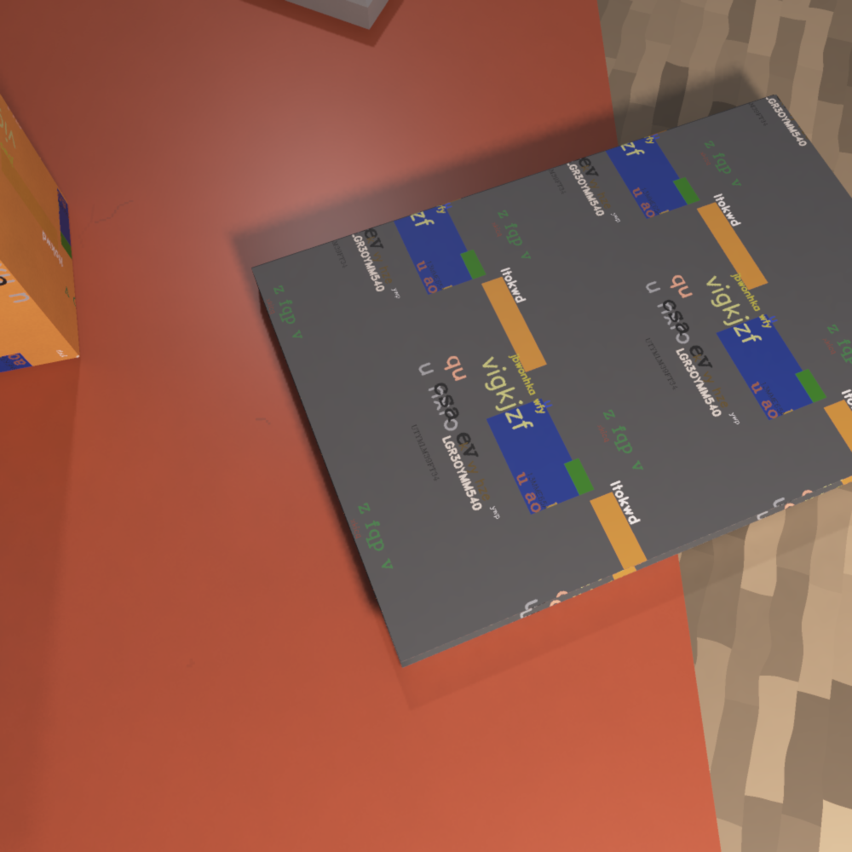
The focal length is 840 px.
**which is nearer, the spot at pixel (54,171) or the spot at pixel (1,802)
Reply in plain English.**
The spot at pixel (1,802), it seems.

**The book at (578,369) — depth? Reply in plain English.**
I'd estimate 254 millimeters.

**Along the viewing direction, how far away is the spot at pixel (654,224)? Reply in plain English.**
Roughly 274 millimeters from the viewpoint.

**The book at (578,369) and the spot at pixel (1,802): distance? Reply in plain English.**
Around 198 millimeters, point to point.

**Depth reading at the spot at pixel (147,285)? Reply in plain English.**
Roughly 281 millimeters from the viewpoint.

**Estimate how far from the lens the spot at pixel (638,409) is. Reply in plain English.**
About 249 millimeters from the camera.

**Depth of the spot at pixel (85,462) from the viewer? Reply in plain English.**
Close to 257 millimeters.

**Next, the distance between the spot at pixel (147,285) and the spot at pixel (85,462). Reply in plain English.**
About 64 millimeters, straight-line.

